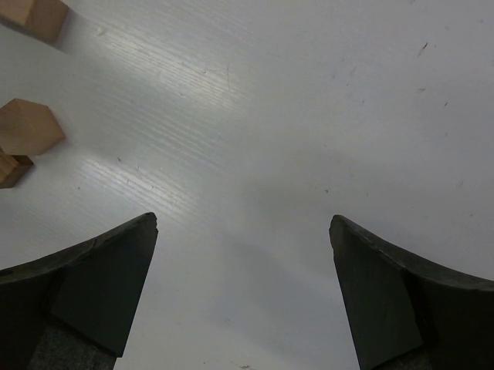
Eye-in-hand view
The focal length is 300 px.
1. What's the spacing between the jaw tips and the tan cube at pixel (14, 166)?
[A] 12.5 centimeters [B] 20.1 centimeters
[B]
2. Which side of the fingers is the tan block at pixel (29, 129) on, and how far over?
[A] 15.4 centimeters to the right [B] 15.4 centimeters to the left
[B]
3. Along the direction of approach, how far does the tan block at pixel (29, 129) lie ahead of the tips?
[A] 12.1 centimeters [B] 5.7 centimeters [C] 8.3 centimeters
[C]
